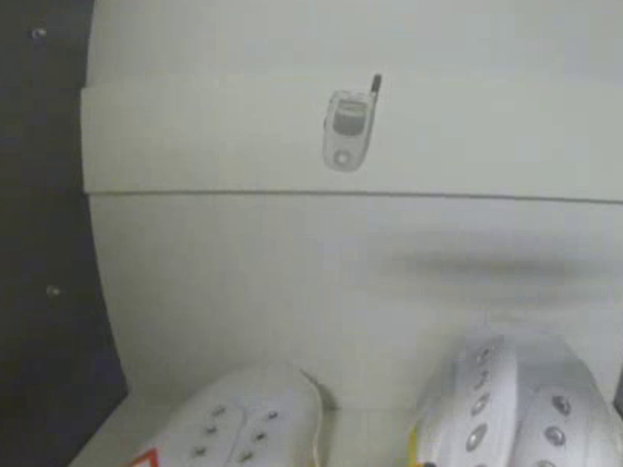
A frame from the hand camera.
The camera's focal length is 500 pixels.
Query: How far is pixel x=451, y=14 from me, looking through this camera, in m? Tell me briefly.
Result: Looking through the camera, pixel x=451, y=14 is about 0.241m away.
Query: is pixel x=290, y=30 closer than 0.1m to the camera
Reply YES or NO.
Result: NO
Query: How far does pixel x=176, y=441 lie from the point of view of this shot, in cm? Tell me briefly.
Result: Pixel x=176, y=441 is at a depth of 22.8cm.
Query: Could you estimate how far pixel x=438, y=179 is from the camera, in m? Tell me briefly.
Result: Pixel x=438, y=179 sits 0.263m from the camera.
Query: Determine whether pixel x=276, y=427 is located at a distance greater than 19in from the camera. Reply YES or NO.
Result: NO
